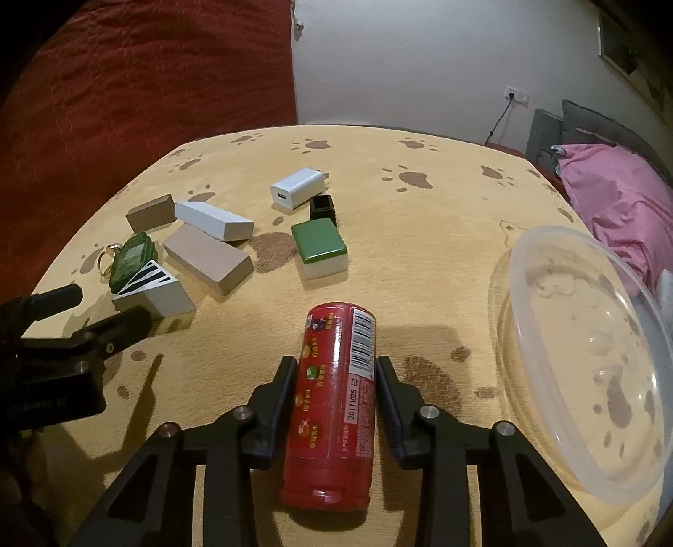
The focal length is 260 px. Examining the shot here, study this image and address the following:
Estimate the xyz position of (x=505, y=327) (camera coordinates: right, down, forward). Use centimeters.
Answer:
(10.6, 2.0, 13.9)

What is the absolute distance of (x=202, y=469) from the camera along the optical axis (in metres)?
0.092

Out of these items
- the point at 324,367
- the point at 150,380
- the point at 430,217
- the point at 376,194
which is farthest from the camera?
the point at 376,194

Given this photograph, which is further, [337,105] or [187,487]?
[337,105]

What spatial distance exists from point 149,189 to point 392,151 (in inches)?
14.63

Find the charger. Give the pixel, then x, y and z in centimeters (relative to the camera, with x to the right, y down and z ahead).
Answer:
(298, 188), at (-3.5, -9.4, 21.1)

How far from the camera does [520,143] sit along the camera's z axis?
3.822 ft

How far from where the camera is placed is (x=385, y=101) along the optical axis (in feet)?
4.018

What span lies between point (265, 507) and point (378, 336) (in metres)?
0.106

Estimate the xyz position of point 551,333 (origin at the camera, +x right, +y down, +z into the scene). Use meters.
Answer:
(0.148, 0.026, 0.134)

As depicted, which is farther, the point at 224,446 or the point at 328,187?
the point at 328,187

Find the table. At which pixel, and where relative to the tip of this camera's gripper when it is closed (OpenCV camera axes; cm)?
[421,236], offset (6.5, -8.4, 6.5)

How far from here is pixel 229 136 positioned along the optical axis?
1.397 ft

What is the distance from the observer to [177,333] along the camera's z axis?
14.2 centimetres

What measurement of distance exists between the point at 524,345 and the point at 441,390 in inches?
1.88

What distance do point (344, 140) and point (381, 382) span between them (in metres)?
0.367

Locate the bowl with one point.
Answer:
[597, 370]

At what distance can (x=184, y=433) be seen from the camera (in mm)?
67

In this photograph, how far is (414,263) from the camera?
176 mm

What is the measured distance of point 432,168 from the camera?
284 millimetres

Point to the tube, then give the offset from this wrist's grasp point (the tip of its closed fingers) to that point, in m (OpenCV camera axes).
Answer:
[337, 400], offset (-0.001, 0.002, -0.038)
